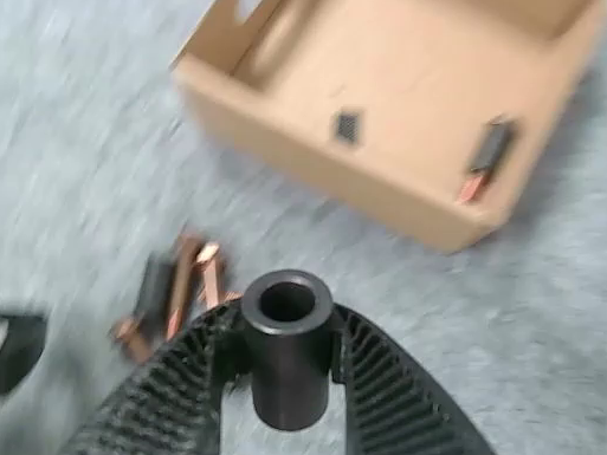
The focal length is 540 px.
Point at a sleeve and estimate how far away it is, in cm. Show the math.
Position in the image: (290, 374)
Endpoints: (245, 352), (333, 348)
Apparent size = √((333 - 245)² + (352 - 348)²) = 88 px
Real size ≈ 2.0 cm
Depth = focal length × real size / apparent size = 540 × 2.0 / 88 = 12.3 cm
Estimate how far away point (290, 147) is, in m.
0.291
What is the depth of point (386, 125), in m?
0.342
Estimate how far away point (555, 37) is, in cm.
35.2
